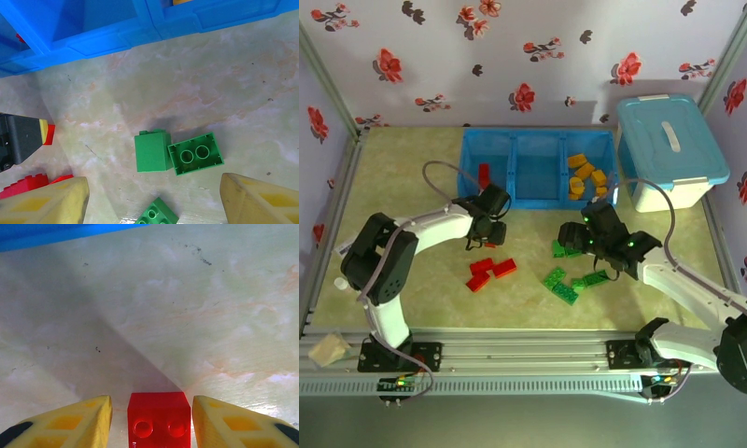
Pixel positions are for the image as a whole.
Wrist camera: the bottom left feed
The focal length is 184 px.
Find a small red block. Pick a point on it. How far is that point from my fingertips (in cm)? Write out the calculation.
Where the fingertips would meet: pixel (151, 393), depth ≈ 9.5 cm
Small red block: pixel (159, 417), depth ≈ 8.8 cm
Forward = object depth − fingertip depth = 8.8 − 9.5 = -0.7 cm
Right of the fingertips ≈ 0.4 cm
Down from the fingertips ≈ 1.0 cm
Straight-line distance = √(forward² + right² + down²) = √((-0.7)² + 0.4² + 1.0²) = 1.3 cm
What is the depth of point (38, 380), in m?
0.109
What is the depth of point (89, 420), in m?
0.066
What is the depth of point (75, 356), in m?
0.107
